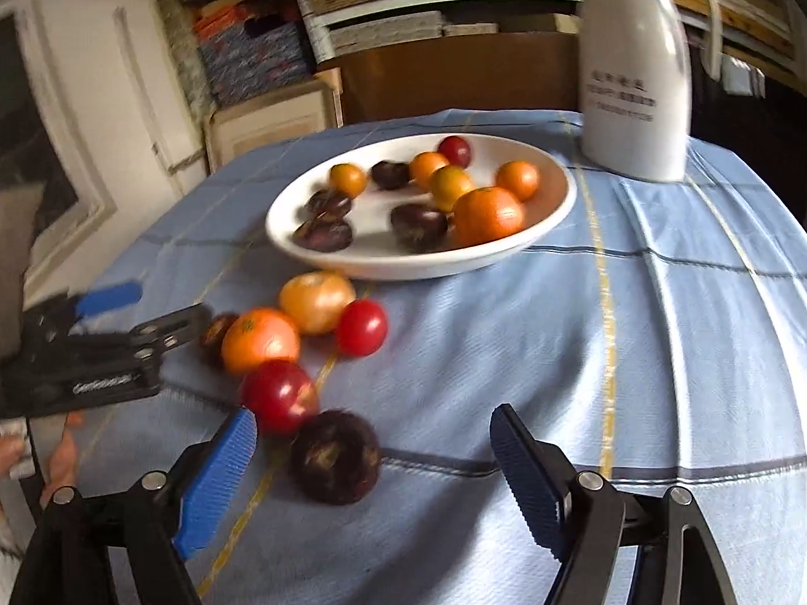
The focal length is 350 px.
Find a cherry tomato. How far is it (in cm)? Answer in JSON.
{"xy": [360, 332], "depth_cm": 18.4}
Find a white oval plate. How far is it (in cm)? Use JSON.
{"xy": [386, 265], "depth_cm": 19.3}
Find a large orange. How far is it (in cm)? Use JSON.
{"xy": [262, 335], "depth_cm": 18.0}
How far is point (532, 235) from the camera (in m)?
0.186
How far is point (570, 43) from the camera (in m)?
0.698
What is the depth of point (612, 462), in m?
0.119
